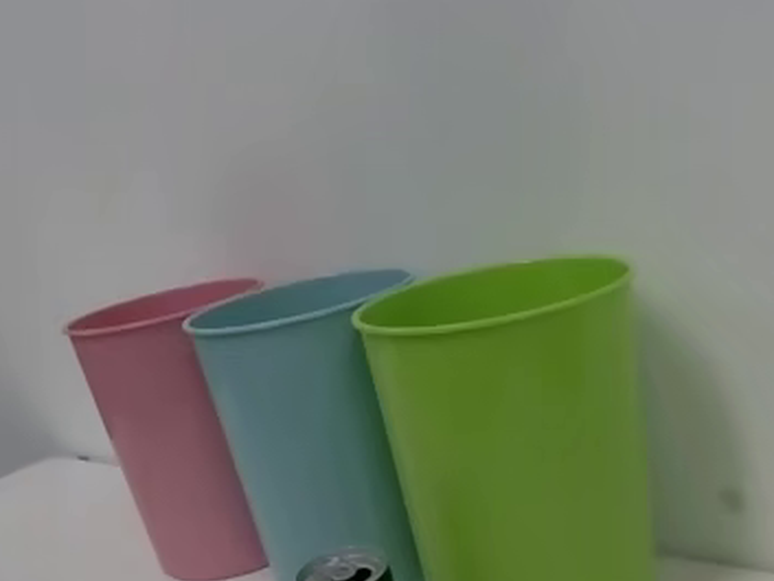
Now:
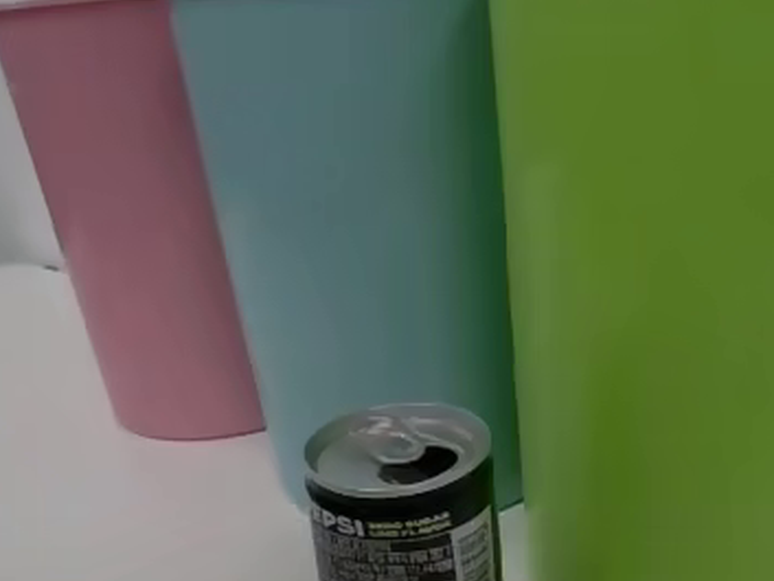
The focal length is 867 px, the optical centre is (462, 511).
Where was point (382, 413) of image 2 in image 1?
[333, 554]
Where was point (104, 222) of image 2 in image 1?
[152, 448]
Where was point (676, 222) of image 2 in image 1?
[459, 449]
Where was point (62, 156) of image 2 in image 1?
[124, 411]
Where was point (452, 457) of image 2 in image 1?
[369, 572]
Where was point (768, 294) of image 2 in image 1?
[508, 476]
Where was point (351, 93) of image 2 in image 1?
[300, 381]
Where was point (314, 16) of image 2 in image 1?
[276, 347]
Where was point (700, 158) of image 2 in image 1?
[463, 422]
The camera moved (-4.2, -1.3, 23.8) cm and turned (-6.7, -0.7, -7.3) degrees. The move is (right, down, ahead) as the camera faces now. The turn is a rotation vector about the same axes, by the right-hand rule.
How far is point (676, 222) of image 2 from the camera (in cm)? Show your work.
In image 1: (459, 449)
Lens distortion: small
Corrected for the turn = (459, 449) rotated by (6.7, 0.7, 7.3) degrees = (484, 347)
Disparity in x = 484 - 676 = -192 px
Pixels from centre = 484 - 462 = 22 px
Depth = (focal length × move right - pixels from centre × move ahead) / disparity = (867 × (-4.2) - 22 × 23.8) / (-192) = (-3641.4 - 523.6) / (-192) = -4165 / (-192) = 21.7 cm
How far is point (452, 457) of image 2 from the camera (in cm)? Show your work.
In image 1: (369, 572)
Lens distortion: small
Corrected for the turn = (369, 572) rotated by (6.7, 0.7, 7.3) degrees = (379, 459)
Disparity in x = 379 - 452 = -73 px
Pixels from centre = 379 - 462 = -83 px
Depth = (focal length × move right - pixels from centre × move ahead) / disparity = (867 × (-4.2) - (-83) × 23.8) / (-73) = (-3641.4 - (-1975.4)) / (-73) = -1666 / (-73) = 22.8 cm
